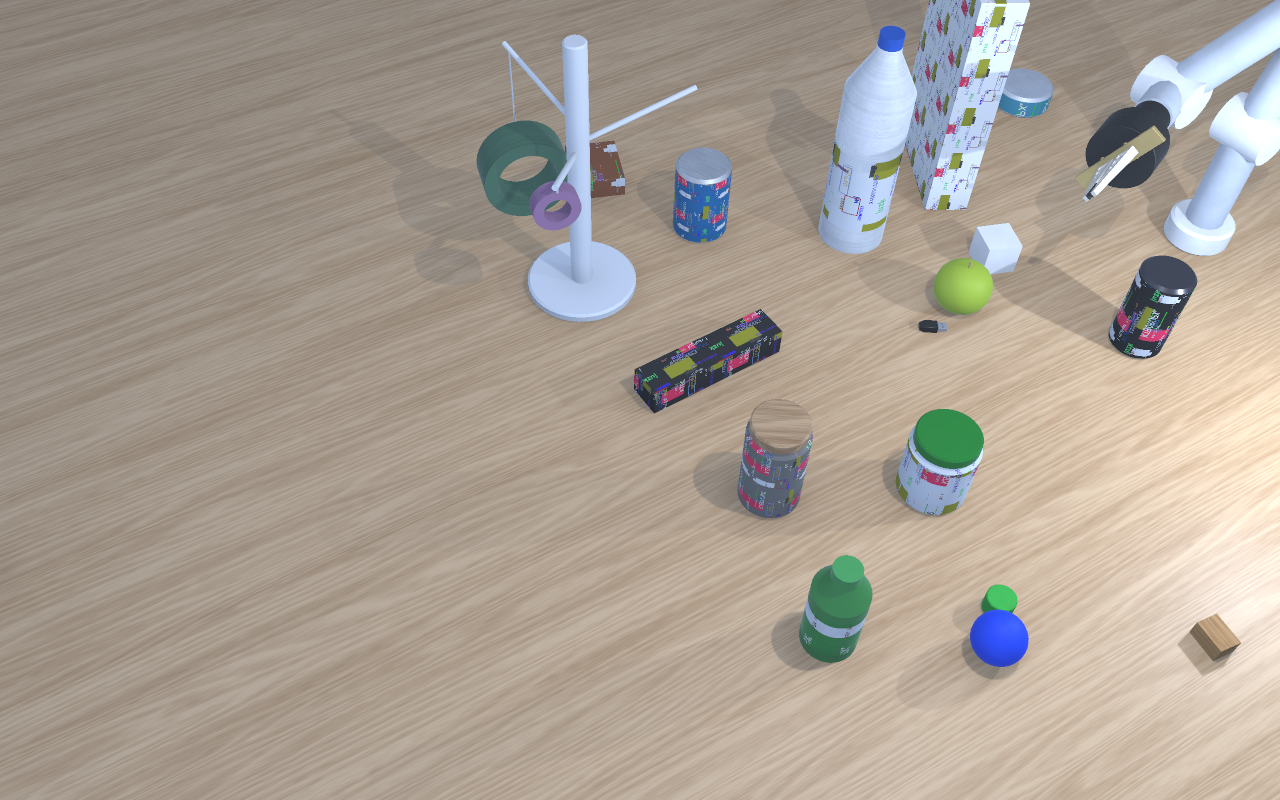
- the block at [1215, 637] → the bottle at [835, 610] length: 0.41 m.
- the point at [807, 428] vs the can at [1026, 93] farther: The can at [1026, 93].
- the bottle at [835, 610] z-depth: 1.10 m.
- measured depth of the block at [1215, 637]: 1.17 m.
